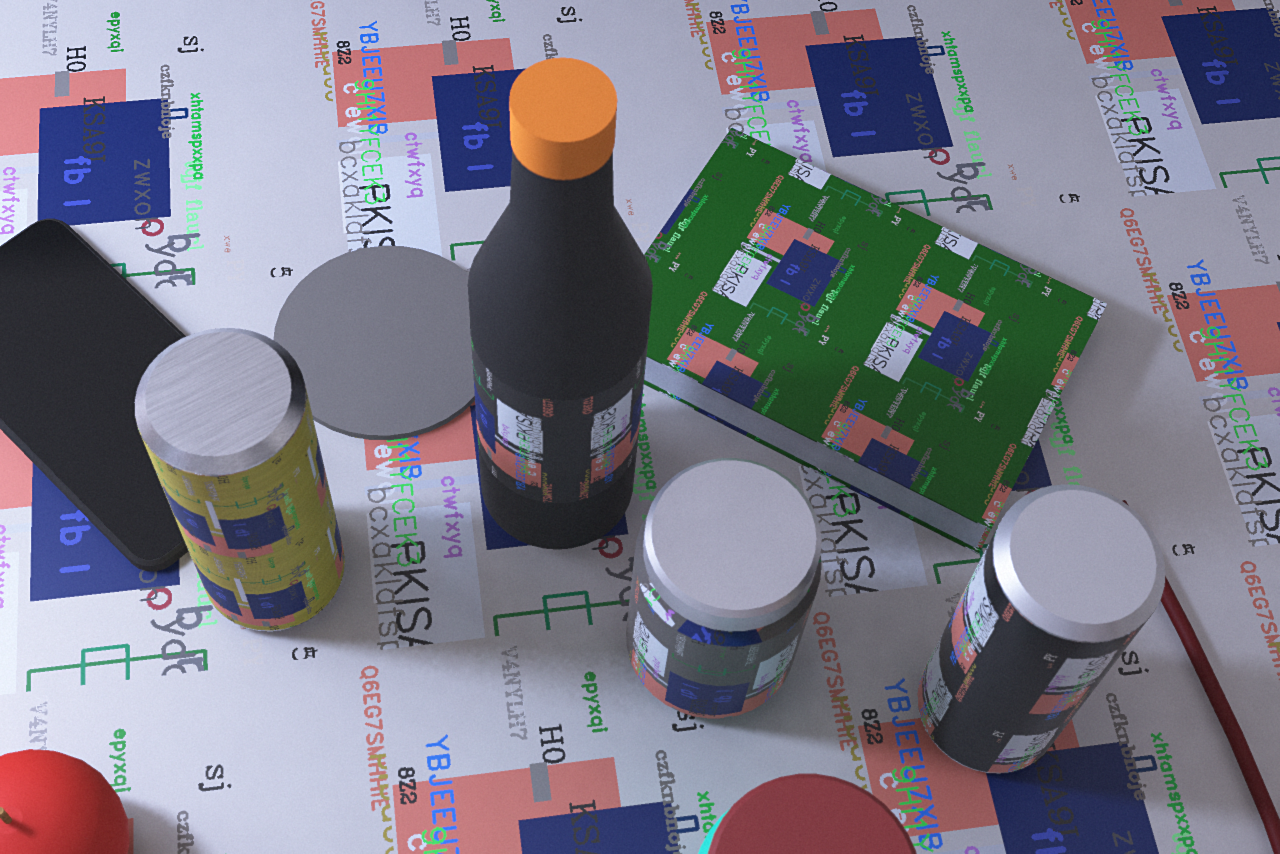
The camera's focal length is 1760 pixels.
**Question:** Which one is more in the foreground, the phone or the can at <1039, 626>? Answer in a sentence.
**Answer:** The can is nearer.

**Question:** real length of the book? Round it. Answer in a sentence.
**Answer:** It comes to about 17 cm.

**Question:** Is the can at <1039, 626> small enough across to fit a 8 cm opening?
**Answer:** Yes.

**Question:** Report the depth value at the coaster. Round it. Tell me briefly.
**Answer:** Looks like 71 cm.

